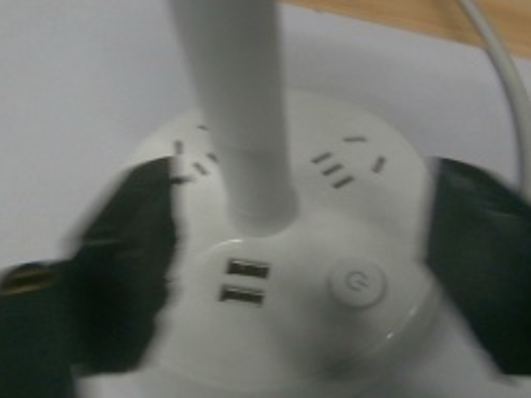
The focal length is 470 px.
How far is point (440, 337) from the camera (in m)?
0.152
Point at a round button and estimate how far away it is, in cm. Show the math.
Location: (356, 274)
Opposite edges: (330, 283), (384, 283)
Apparent span = 384 − 330 = 54 px
Actual span ≈ 1.5 cm
Depth = focal length × actual span ÷ apparent span = 470 × 1.5 ÷ 54 = 13.1 cm
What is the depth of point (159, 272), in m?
0.083
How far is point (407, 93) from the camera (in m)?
0.221
